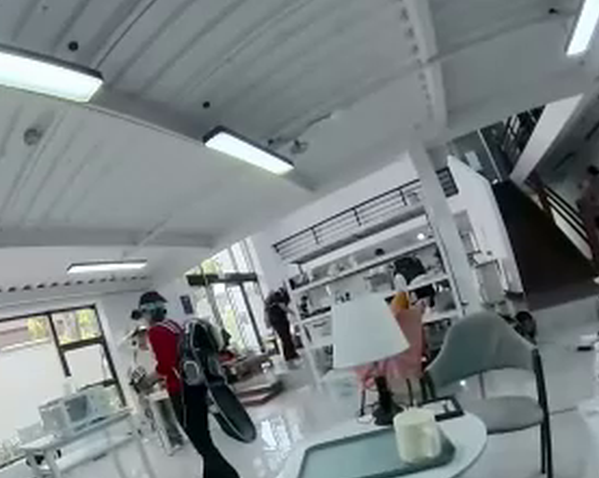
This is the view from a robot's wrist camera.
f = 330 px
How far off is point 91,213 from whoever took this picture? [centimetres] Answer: 329.4 cm.
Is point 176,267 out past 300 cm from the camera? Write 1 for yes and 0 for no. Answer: 1
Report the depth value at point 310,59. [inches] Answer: 106.5 in.
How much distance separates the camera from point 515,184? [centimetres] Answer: 553.5 cm.
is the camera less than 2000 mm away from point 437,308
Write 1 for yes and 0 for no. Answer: 0
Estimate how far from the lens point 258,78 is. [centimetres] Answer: 269.2 cm.
